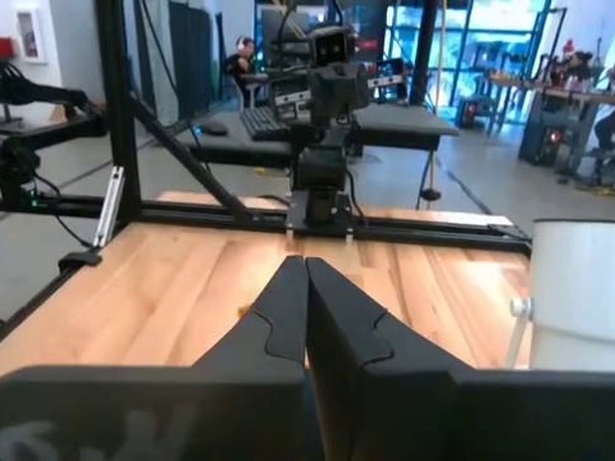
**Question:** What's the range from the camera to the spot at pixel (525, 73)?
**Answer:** 4.82 metres

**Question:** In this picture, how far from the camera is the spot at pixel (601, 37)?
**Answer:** 4.35 metres

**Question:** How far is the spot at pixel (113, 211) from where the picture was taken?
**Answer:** 0.70 metres

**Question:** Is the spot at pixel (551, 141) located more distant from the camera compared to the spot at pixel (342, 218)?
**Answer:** Yes

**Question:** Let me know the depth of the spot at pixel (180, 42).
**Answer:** 4.41 metres

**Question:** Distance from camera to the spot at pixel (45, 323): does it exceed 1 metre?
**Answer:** No

